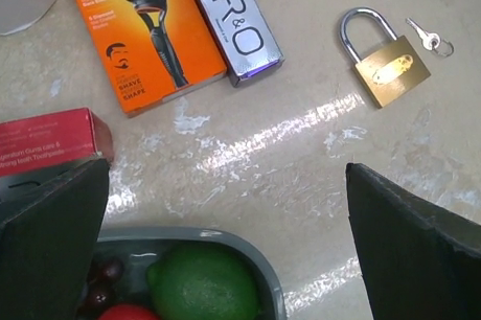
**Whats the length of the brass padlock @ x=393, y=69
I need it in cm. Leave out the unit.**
10

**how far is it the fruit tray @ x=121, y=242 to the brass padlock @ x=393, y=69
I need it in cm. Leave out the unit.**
29

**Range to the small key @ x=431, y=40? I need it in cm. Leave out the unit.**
43

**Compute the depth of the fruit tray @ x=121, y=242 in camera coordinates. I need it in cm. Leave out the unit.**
29

